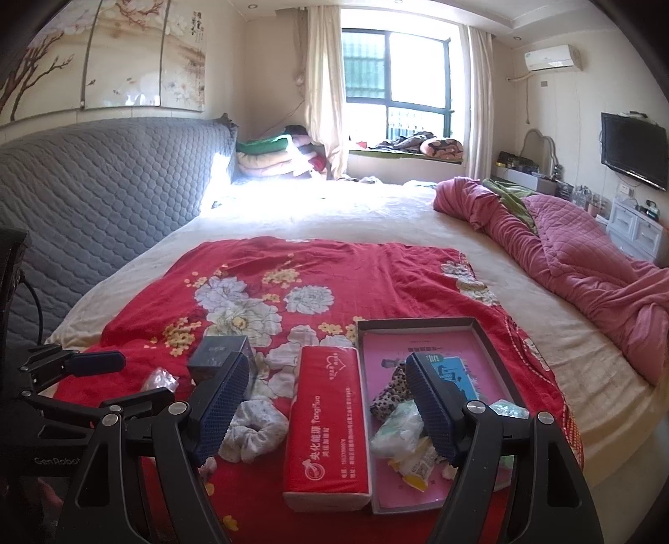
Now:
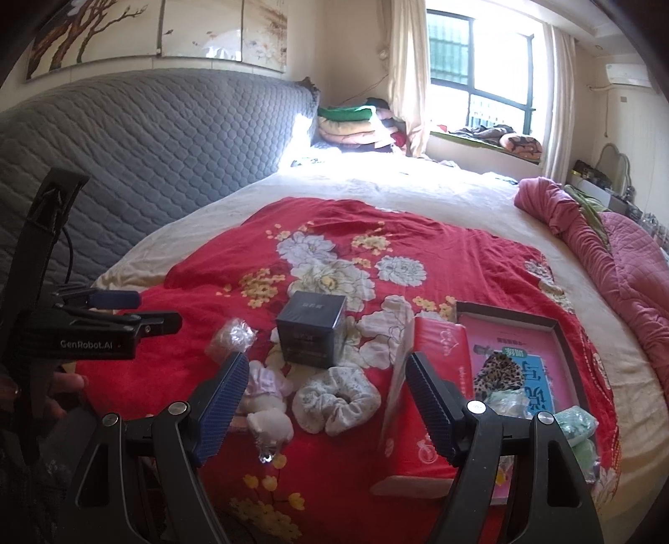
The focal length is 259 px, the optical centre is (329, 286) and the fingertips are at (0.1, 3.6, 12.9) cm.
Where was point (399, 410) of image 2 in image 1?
[289, 434]
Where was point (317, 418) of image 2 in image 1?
[233, 448]
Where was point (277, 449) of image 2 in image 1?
[204, 479]
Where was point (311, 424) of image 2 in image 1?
[230, 454]
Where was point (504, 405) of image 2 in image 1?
[405, 416]
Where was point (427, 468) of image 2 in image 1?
[316, 484]
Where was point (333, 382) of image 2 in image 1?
[244, 415]
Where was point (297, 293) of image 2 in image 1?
[206, 338]
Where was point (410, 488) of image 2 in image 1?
[313, 503]
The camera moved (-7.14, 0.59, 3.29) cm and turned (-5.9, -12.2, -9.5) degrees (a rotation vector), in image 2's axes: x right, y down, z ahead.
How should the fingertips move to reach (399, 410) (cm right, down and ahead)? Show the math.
Match in image 1: (289, 434)
Lens distortion: too large to triangulate
Estimated depth ≈ 19.9 cm
Right of the camera ≈ 6.0 cm
Down from the camera ≈ 10.7 cm
Offset = (right, down, depth) − fingertips = (6.0, 10.7, 19.9) − (0.1, 3.6, 12.9) = (5.9, 7.1, 7.0) cm
Between the fingers? no
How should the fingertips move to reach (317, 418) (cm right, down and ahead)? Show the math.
Match in image 1: (233, 448)
Lens distortion: too large to triangulate
Estimated depth ≈ 25.2 cm
Right of the camera ≈ -1.3 cm
Down from the camera ≈ 14.1 cm
Offset = (right, down, depth) − fingertips = (-1.3, 14.1, 25.2) − (0.1, 3.6, 12.9) = (-1.4, 10.5, 12.3) cm
Between the fingers? no
